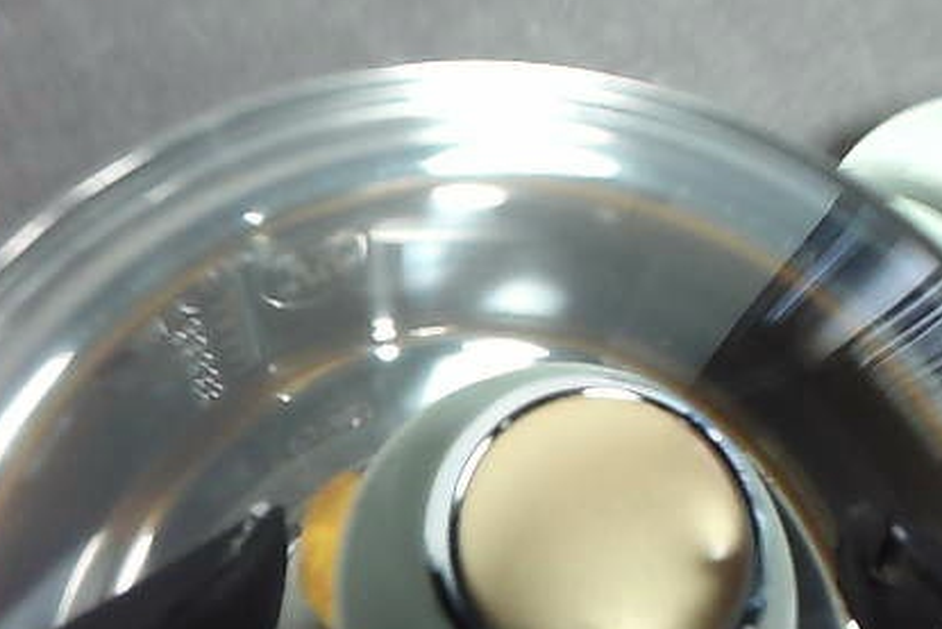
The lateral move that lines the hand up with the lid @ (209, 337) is 7.9 cm left.
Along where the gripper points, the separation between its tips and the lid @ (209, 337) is 9.9 cm.
